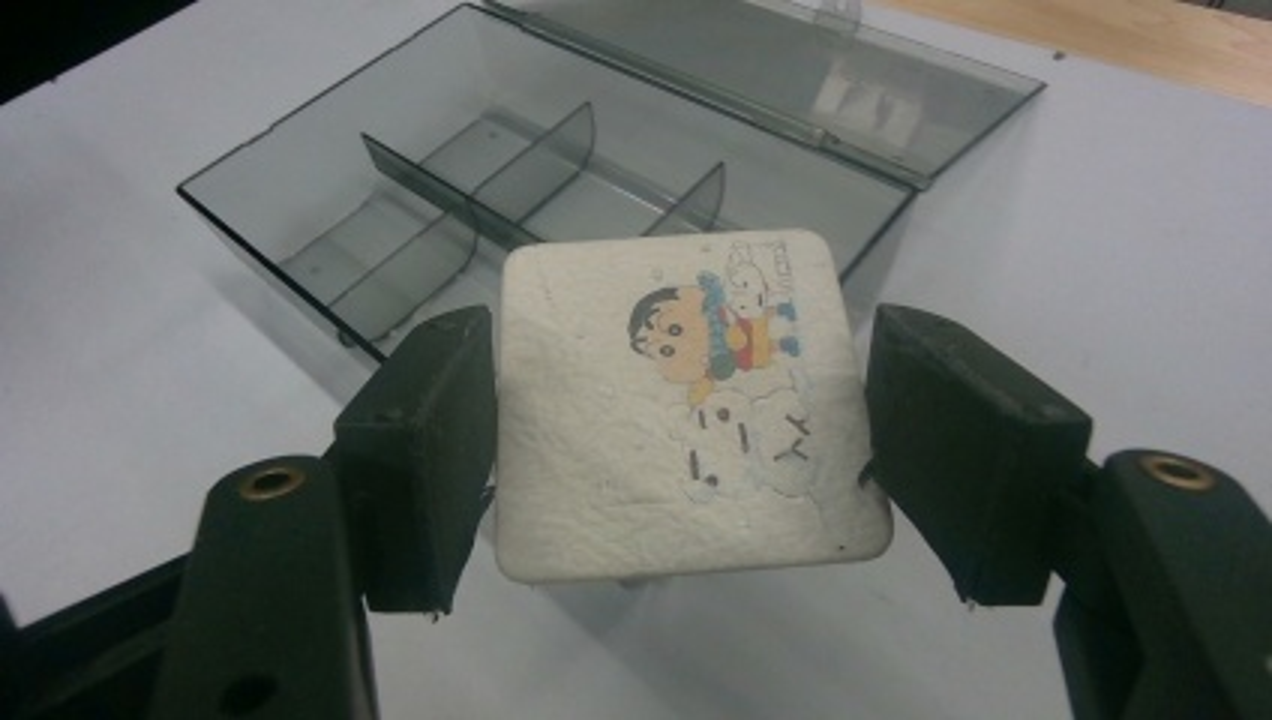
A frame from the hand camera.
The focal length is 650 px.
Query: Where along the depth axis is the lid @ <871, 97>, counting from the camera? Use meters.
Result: 0.258 meters.
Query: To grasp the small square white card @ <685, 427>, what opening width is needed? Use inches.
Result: 2.0 inches.
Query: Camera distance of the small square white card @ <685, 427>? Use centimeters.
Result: 9.0 centimeters.
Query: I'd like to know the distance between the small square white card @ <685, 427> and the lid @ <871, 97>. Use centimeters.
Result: 22.0 centimeters.
